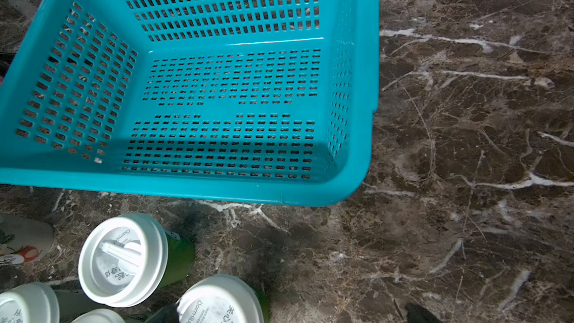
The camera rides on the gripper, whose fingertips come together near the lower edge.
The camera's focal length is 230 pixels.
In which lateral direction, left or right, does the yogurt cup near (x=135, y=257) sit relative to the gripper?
left
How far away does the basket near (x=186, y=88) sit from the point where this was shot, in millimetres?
317 millimetres
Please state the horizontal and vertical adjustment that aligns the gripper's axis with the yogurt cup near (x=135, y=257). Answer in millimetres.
132 millimetres to the left, 48 millimetres down
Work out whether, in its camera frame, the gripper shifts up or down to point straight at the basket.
up
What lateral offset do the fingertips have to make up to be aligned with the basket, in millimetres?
148 millimetres to the left
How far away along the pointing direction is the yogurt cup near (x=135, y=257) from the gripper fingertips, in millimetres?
81 millimetres
